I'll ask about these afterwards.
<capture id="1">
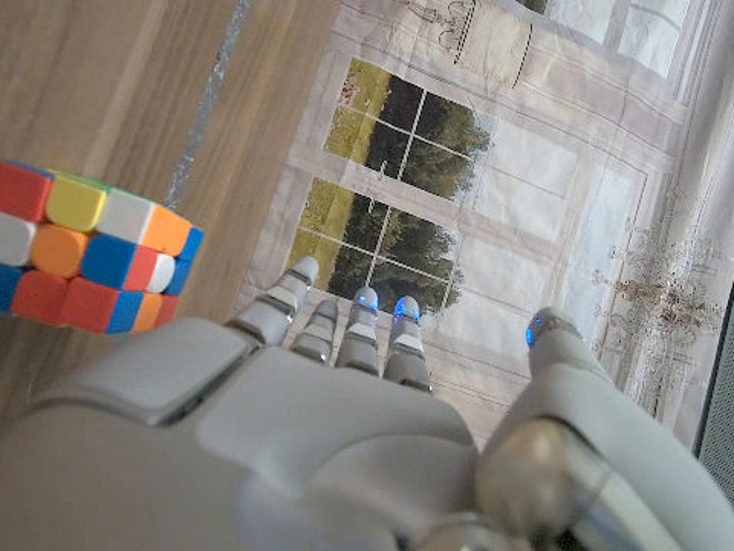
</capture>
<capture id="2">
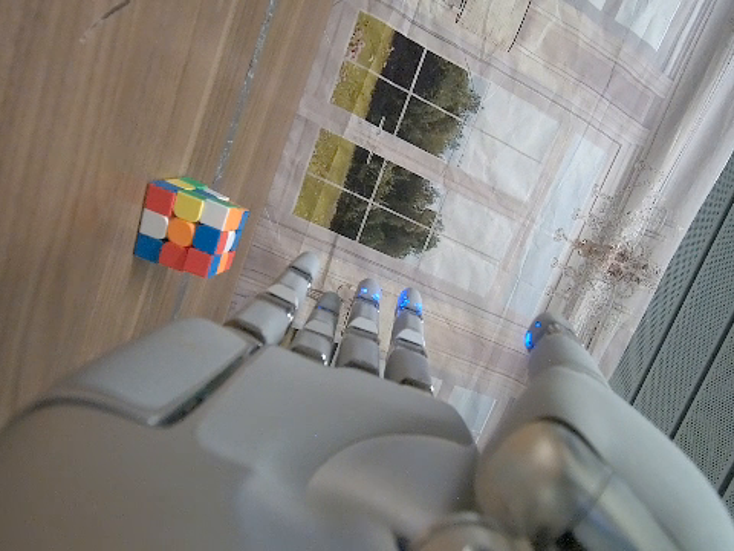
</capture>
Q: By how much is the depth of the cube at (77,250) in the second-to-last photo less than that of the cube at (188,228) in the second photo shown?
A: 12.0 cm
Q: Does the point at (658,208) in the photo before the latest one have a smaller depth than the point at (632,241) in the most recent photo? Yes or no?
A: Yes
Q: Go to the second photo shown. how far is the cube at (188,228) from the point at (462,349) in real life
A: 58.7 cm
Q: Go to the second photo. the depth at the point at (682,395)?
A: 118.4 cm
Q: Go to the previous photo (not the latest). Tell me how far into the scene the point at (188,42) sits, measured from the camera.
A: 23.6 cm
